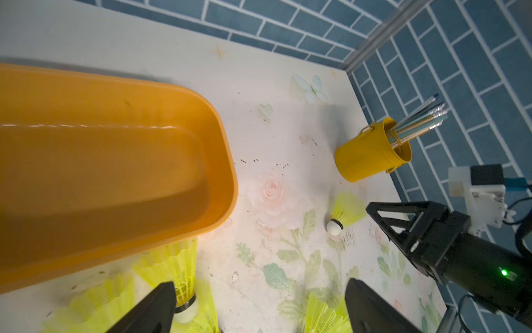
Q: If this photo were turned upside down, would the neon yellow-green shuttlecock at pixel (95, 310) show up to the right or left of the yellow cup?
A) right B) left
A: A
Q: If motion from the neon yellow-green shuttlecock's position to the yellow cup's position continued one more equal step, would it end up to the right or left of the yellow cup?
A) right B) left
A: A
Q: If a flash went off at the camera, which object would its light reach first, the yellow cup or the neon yellow-green shuttlecock?
A) the neon yellow-green shuttlecock B) the yellow cup
A: A
Q: With one ping from a sonar on the camera, would it pick up the echo off the neon yellow-green shuttlecock after the one off the yellow cup?
A) no B) yes
A: A
